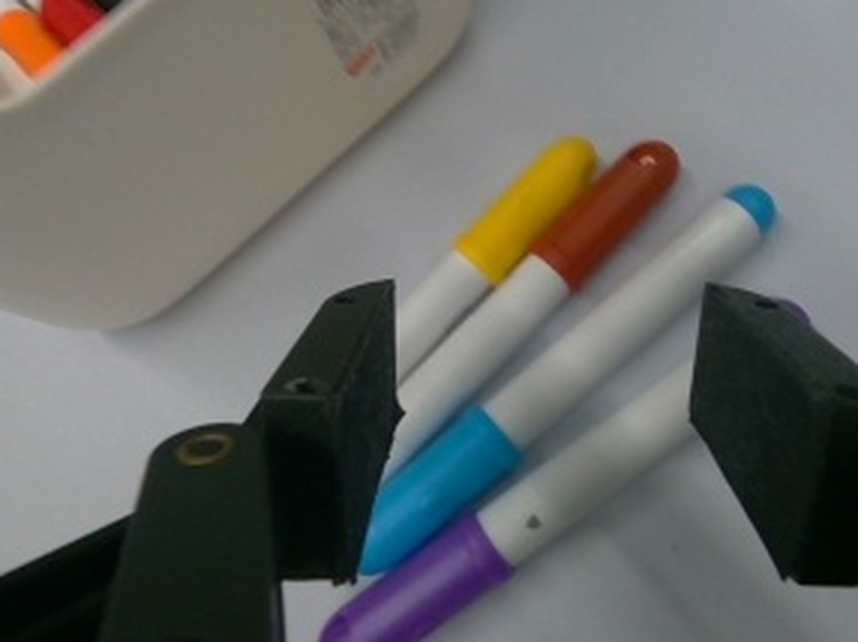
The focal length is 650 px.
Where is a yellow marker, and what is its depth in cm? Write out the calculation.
Pixel: (490, 247)
Opposite edges: (464, 231), (506, 274)
Size in the image = sqrt((506 - 464)**2 + (274 - 231)**2) = 60 px
True size ~ 1.6 cm
Distance from the camera = focal length * true size / size in the image = 650 * 1.6 / 60 = 17.3 cm
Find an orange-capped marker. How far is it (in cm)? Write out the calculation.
Pixel: (583, 238)
Opposite edges: (502, 286), (538, 322)
Size in the image = sqrt((538 - 502)**2 + (322 - 286)**2) = 51 px
True size ~ 1.3 cm
Distance from the camera = focal length * true size / size in the image = 650 * 1.3 / 51 = 16.6 cm
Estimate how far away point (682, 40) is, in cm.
20.0
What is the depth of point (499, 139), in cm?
19.9
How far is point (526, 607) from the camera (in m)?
0.151
